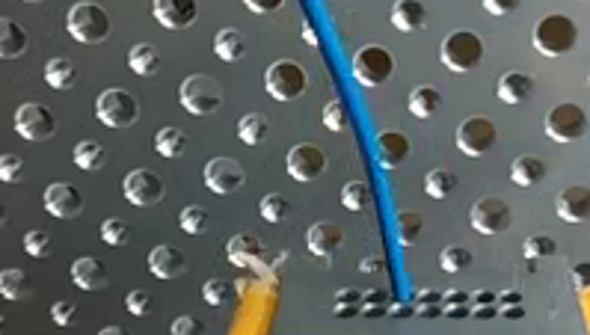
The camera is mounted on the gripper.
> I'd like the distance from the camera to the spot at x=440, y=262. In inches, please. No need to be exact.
8 inches.
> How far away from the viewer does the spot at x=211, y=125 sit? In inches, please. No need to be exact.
8 inches.
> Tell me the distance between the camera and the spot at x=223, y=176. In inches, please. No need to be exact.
9 inches.
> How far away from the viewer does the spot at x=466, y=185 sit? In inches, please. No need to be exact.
8 inches.
